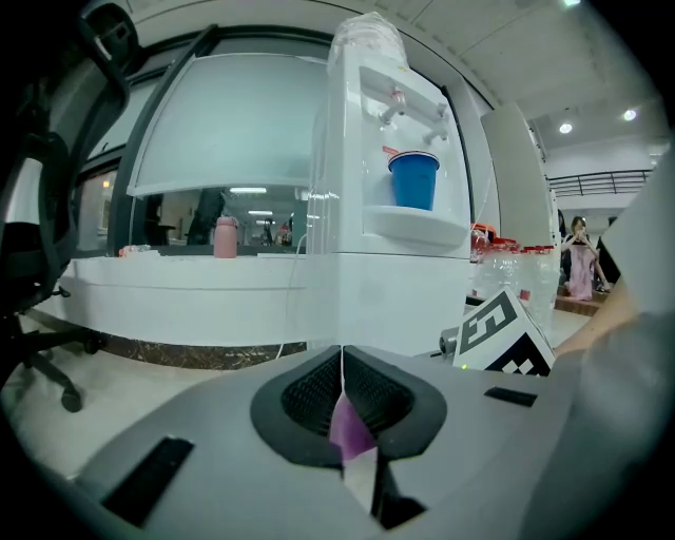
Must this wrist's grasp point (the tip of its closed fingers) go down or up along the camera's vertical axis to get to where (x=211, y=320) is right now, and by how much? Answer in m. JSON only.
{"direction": "down", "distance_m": 0.109}

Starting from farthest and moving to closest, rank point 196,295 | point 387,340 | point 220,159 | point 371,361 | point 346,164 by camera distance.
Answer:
point 220,159 > point 196,295 > point 387,340 > point 346,164 > point 371,361

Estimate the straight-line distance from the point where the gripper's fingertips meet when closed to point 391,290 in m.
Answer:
0.12

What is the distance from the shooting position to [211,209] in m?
0.71

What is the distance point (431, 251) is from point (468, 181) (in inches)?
64.60

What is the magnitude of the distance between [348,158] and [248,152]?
0.88 metres

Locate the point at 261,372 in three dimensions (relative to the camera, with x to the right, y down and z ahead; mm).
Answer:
(-40, 53, 68)

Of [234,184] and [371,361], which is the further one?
[234,184]

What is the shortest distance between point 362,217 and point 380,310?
0.404 ft

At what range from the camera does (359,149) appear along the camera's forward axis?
0.582 feet

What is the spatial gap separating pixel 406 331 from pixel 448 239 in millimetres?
163

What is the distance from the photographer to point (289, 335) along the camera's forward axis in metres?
0.49

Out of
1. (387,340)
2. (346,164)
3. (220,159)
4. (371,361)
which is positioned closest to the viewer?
(371,361)

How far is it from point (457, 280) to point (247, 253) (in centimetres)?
78.2

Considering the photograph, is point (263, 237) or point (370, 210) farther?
point (263, 237)

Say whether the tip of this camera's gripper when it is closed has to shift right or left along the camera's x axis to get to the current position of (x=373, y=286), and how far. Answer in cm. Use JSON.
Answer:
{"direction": "right", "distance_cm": 3.7}

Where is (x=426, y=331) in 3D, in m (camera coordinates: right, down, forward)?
(0.150, 0.108, 0.243)

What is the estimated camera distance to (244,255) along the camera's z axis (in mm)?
679

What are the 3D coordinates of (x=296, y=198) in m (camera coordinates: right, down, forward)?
(-0.239, -0.403, 0.854)

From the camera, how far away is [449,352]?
0.395 feet

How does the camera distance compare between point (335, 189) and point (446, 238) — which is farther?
point (446, 238)

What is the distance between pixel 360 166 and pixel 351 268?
0.428ft

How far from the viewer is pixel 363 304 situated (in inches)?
7.80

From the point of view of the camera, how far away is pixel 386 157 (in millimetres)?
227

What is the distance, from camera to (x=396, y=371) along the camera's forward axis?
69mm

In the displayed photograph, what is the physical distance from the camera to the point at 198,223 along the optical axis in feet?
2.31

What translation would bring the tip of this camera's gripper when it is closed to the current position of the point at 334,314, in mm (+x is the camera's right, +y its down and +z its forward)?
(-13, 4, 86)
